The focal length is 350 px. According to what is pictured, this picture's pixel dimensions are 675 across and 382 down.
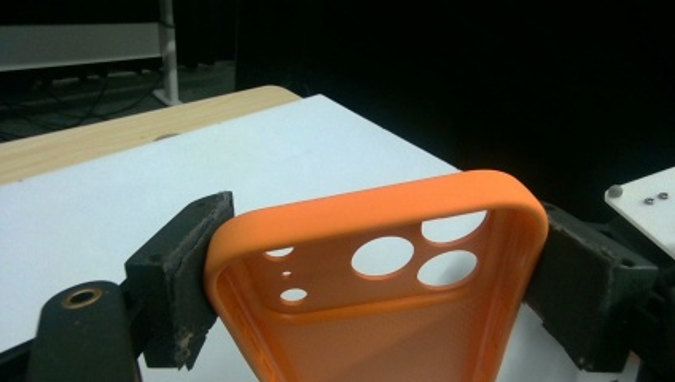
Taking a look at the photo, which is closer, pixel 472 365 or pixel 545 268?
pixel 545 268

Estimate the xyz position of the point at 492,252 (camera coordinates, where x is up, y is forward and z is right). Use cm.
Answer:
(-1.5, 8.6, 3.9)

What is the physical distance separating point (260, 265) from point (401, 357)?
0.199 ft

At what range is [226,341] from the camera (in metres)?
0.223

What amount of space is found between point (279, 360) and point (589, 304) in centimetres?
8.5

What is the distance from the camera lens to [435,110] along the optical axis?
110.8 centimetres

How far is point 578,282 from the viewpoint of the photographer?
70 millimetres

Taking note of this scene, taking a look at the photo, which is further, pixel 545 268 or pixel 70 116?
pixel 70 116

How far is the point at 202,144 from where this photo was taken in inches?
15.10

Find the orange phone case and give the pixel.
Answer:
(382,279)

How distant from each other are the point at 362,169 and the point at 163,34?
1.511m

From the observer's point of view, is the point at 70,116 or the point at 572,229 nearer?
the point at 572,229

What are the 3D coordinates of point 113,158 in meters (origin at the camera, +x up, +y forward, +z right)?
(0.032, 0.333, -0.217)

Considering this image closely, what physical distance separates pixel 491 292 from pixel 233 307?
0.067 m

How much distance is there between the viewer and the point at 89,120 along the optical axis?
57.84 inches

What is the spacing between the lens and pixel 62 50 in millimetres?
1286

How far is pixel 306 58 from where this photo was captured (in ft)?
5.009

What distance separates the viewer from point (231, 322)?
82 millimetres
